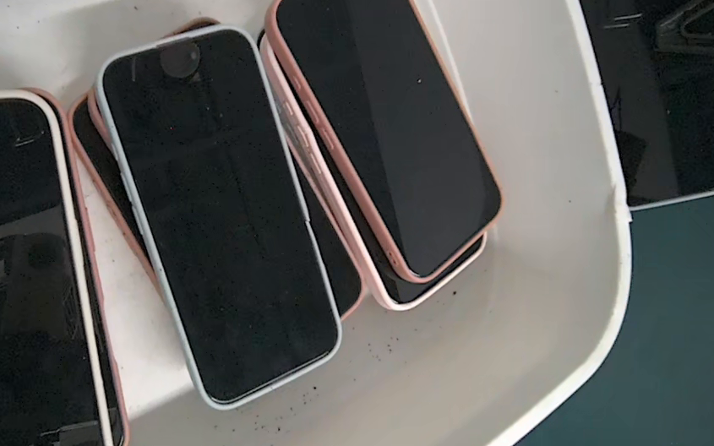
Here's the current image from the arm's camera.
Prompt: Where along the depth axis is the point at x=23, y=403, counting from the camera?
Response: 0.187 metres

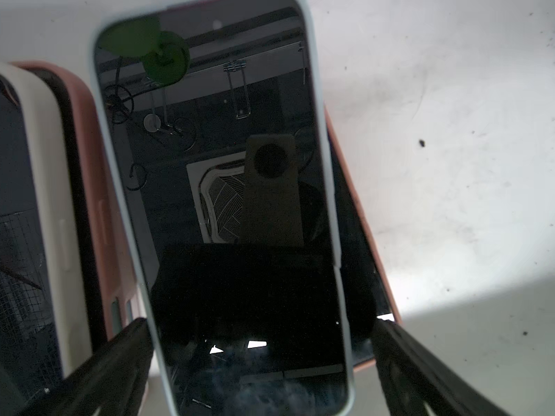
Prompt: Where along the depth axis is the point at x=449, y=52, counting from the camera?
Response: 0.107 metres

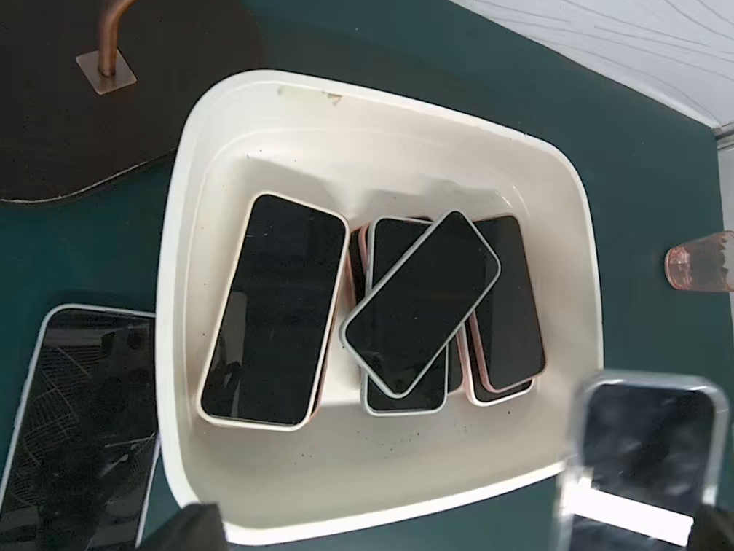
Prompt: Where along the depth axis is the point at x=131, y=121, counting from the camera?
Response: 0.356 metres

